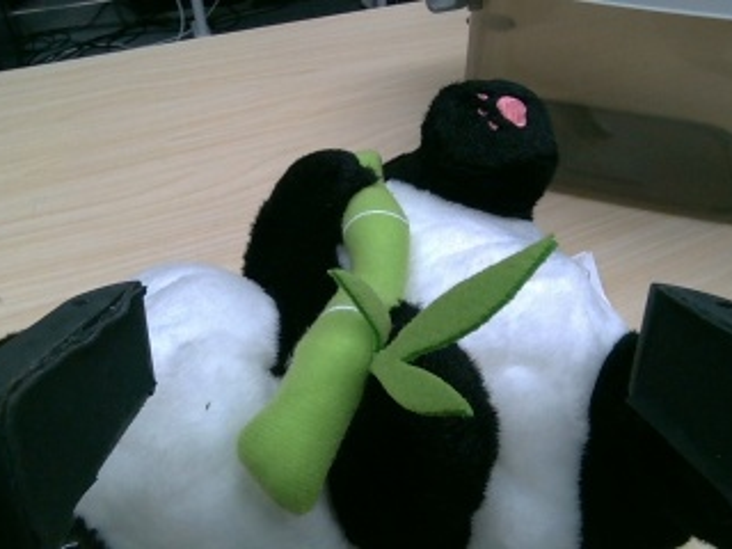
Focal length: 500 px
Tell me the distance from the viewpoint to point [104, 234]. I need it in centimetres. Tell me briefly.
The z-distance from the camera to point [104, 234] is 29.4 centimetres.

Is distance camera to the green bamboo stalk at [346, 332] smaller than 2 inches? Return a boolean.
False

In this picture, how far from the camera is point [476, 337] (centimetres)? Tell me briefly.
Looking through the camera, point [476, 337] is about 13.1 centimetres away.

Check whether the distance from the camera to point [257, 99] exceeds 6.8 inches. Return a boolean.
True

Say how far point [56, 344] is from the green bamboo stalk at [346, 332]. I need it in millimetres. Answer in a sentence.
A string stretched from point [56, 344] to the green bamboo stalk at [346, 332] would measure 59 millimetres.

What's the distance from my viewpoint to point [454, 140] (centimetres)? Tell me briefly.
Point [454, 140] has a depth from the camera of 16.1 centimetres.

